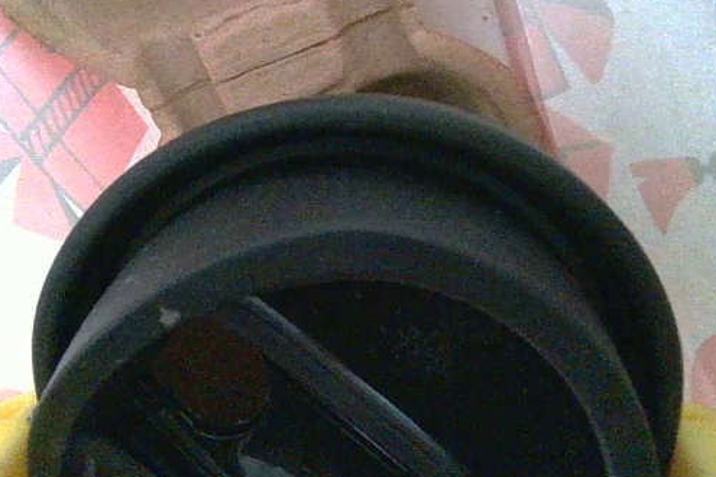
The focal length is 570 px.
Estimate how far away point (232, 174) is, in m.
0.07
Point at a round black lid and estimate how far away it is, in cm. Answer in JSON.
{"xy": [358, 343], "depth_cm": 6.6}
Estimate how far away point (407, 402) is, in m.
0.07
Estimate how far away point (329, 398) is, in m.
0.07
